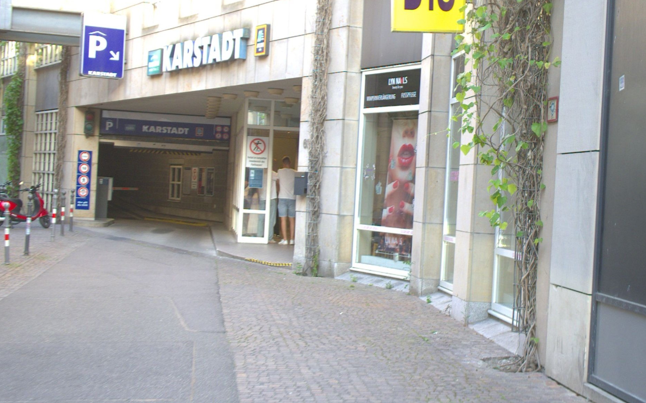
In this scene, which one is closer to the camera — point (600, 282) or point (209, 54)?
point (600, 282)

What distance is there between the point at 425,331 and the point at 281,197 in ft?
45.7

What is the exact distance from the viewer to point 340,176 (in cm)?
1875

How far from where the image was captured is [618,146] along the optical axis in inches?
324

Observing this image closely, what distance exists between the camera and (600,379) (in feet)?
26.9

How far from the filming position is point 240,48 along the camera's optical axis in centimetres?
2229

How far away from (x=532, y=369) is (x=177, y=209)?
102 feet

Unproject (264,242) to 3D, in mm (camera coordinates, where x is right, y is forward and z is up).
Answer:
(-1225, 24671, -853)

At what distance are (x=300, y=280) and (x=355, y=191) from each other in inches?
73.2

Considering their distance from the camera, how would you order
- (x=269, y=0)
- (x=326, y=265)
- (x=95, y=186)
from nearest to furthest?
(x=326, y=265), (x=269, y=0), (x=95, y=186)

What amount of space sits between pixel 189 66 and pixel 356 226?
25.0 feet

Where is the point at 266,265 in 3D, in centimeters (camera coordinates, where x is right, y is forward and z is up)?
(-97, 2040, -109)

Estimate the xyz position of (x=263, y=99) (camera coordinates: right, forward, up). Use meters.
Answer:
(-1.28, 25.37, 2.16)

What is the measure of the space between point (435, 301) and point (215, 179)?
22461mm

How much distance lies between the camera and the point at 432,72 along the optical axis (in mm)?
16244

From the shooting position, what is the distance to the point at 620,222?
7989 mm

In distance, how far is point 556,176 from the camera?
977cm

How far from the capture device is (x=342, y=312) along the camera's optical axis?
533 inches

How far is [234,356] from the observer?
33.2ft

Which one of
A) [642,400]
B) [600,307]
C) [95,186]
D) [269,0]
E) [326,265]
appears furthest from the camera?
[95,186]

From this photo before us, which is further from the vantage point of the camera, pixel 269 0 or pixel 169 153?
pixel 169 153

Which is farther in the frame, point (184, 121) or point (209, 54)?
point (184, 121)

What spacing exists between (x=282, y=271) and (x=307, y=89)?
398 cm
